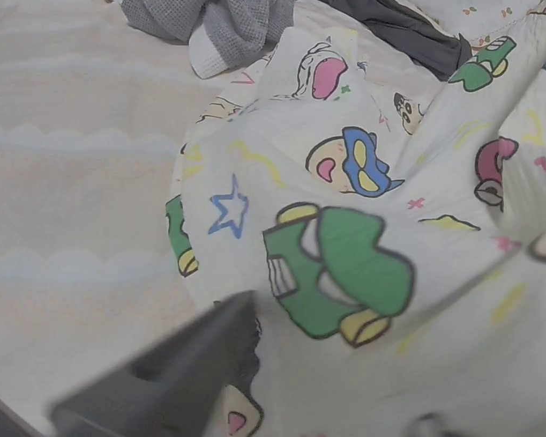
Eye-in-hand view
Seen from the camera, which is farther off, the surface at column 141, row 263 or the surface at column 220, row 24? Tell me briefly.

The surface at column 220, row 24, by depth.

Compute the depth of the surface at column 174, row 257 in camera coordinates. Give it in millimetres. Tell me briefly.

I'd estimate 130 millimetres.

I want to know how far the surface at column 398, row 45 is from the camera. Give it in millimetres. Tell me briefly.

351 millimetres.

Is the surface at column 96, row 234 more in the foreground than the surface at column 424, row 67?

Yes.

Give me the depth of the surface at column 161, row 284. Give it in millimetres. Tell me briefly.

The surface at column 161, row 284 sits about 123 millimetres away.

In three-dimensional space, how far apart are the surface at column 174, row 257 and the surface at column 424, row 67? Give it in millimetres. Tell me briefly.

Estimated: 412 millimetres.

